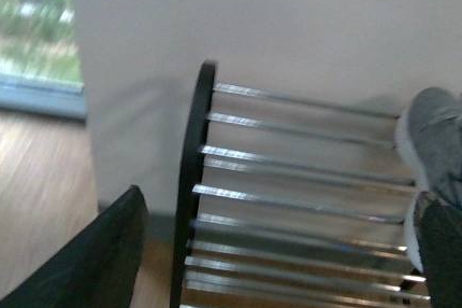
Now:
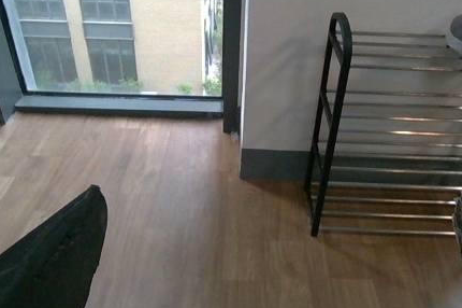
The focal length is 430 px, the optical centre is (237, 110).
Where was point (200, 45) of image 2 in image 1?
out of view
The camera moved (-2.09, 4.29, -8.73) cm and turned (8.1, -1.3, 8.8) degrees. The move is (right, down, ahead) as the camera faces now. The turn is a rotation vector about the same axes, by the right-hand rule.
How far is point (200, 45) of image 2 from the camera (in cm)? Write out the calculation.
Match in image 1: out of view, so can't triangulate
Depth by eye ≈ 141.7 cm
